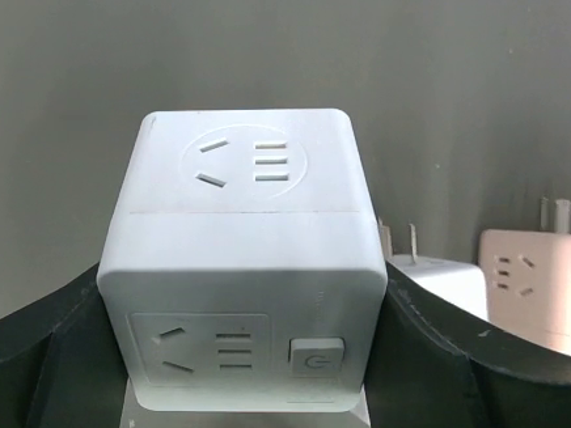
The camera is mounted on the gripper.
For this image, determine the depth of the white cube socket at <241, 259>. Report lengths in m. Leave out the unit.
0.105

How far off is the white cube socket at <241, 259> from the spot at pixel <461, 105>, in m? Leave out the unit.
0.210

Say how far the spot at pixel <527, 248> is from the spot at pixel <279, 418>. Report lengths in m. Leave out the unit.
0.139

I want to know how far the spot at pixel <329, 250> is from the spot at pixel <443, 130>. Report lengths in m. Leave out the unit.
0.187

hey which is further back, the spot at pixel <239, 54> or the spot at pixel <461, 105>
spot at pixel <461, 105>

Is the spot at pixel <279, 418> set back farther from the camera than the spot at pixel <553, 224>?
No

